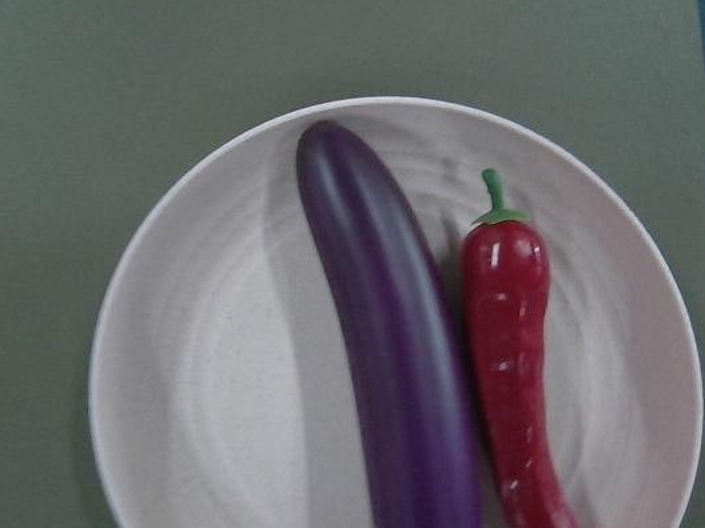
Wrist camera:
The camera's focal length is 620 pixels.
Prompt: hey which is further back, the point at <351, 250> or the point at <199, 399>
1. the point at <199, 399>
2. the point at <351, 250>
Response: 1. the point at <199, 399>

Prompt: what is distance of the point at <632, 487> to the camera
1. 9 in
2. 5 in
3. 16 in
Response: 1. 9 in

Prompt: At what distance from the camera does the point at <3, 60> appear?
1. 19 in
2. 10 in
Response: 2. 10 in

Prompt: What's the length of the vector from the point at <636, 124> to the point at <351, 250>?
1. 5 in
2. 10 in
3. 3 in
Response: 1. 5 in

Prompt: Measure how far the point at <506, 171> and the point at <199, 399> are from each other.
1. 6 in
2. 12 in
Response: 1. 6 in

